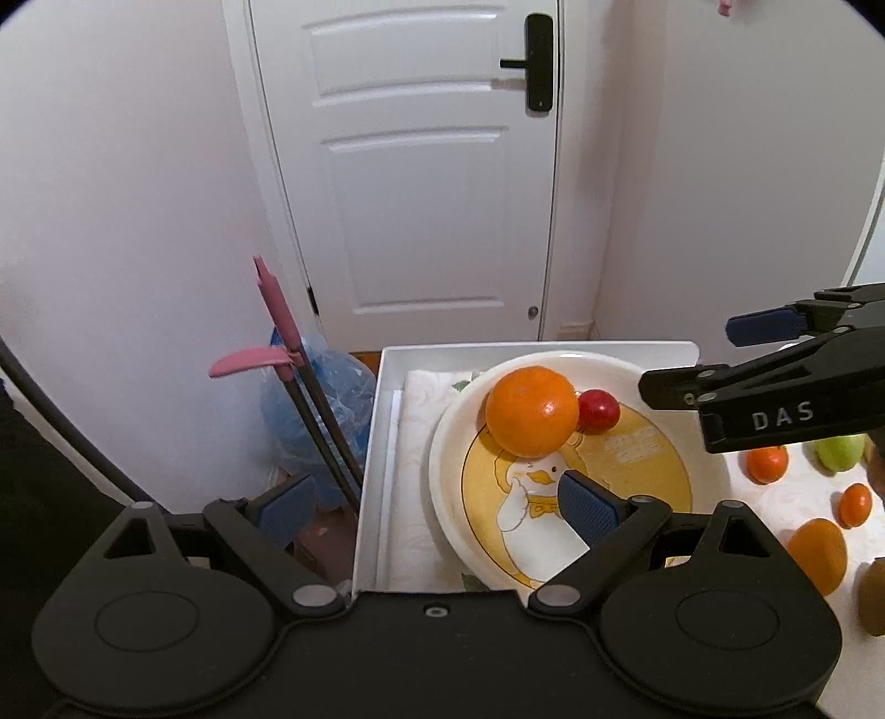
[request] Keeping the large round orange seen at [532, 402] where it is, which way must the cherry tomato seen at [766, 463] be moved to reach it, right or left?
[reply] Left.
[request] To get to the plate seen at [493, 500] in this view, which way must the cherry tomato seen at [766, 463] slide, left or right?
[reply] Left.
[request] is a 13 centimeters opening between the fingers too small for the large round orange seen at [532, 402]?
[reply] No.
